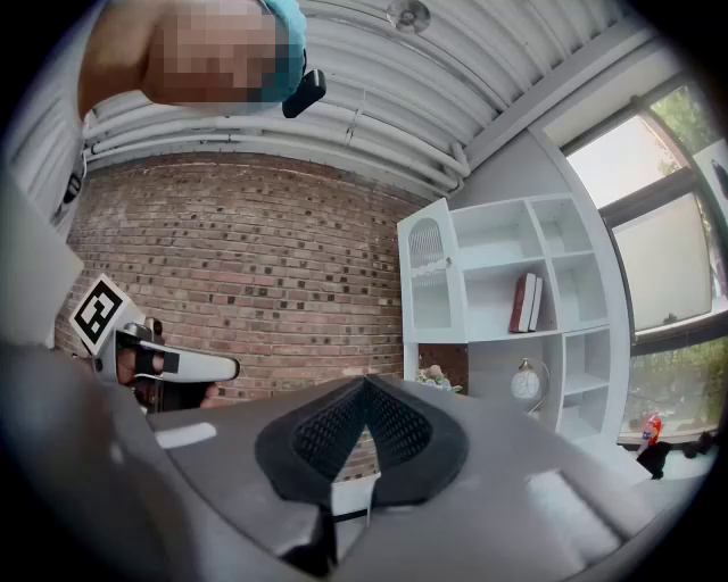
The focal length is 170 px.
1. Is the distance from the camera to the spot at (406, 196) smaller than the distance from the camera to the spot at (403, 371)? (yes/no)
No.
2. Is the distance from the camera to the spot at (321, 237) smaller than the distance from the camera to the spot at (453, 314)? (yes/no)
No.
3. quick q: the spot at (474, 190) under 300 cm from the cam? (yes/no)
Yes.
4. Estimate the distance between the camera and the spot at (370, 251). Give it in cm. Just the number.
112.2
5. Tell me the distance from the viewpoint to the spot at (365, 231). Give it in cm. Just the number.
114.6
